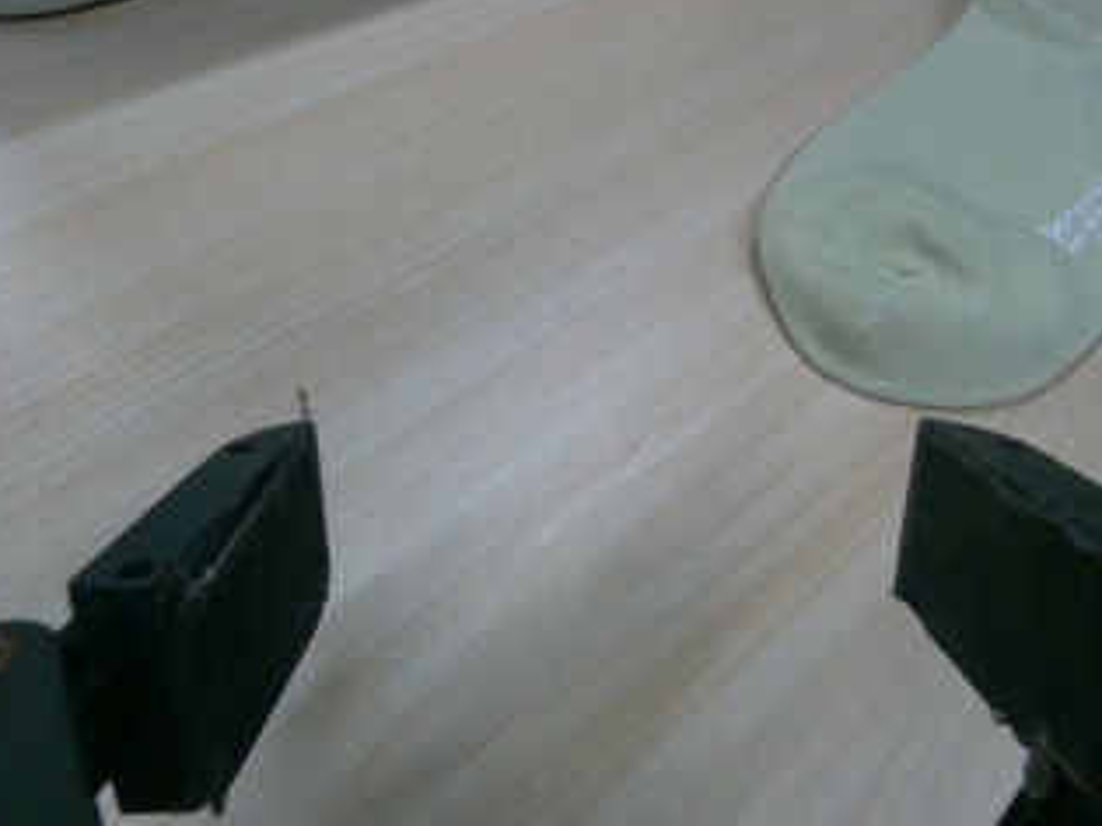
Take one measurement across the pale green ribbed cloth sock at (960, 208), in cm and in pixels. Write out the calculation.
Actual size: about 8.5 cm
Edge pixels: (864, 103), (1088, 349)
Apparent size = sqrt((1088 - 864)^2 + (349 - 103)^2) = 333 px
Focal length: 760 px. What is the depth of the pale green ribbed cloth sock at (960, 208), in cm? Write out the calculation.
Depth = focal length * actual size / apparent size = 760 * 8.5 / 333 = 19.4 cm
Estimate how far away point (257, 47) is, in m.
0.180
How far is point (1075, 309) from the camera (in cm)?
17.6
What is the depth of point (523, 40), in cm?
19.6
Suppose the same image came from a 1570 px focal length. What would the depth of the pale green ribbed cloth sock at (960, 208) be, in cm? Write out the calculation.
Depth = focal length * actual size / apparent size = 1570 * 8.5 / 333 = 40.1 cm
